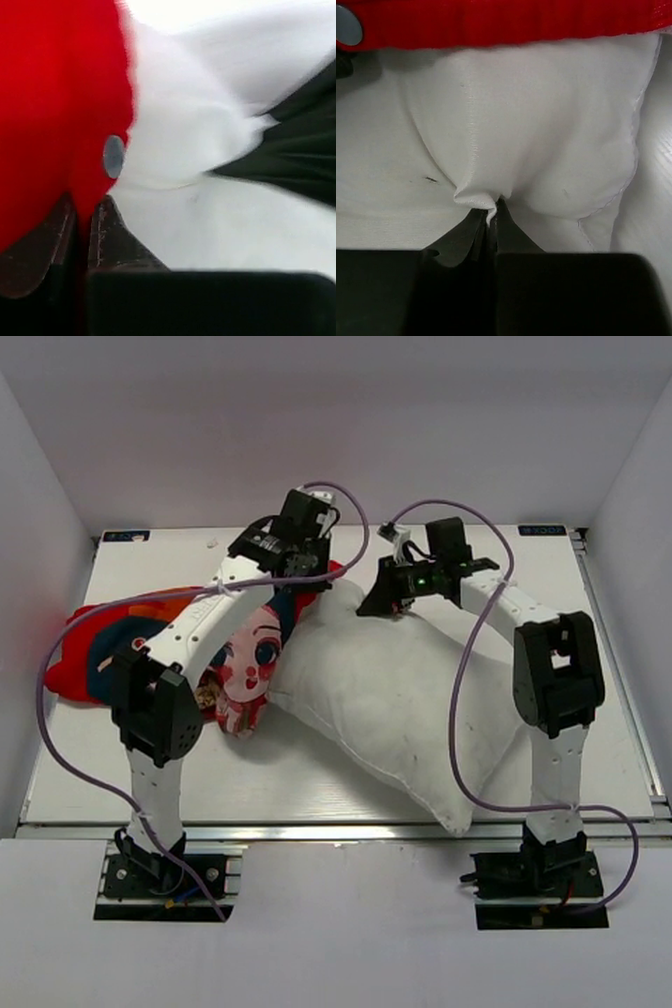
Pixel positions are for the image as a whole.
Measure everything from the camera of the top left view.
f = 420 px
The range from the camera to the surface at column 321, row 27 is 356 mm.
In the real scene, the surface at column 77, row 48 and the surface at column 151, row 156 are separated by 68 mm, point to point.
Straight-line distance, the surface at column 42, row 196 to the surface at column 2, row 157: 21 mm.
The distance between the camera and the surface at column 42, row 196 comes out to 151 mm.
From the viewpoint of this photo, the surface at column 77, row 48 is 173 mm away.
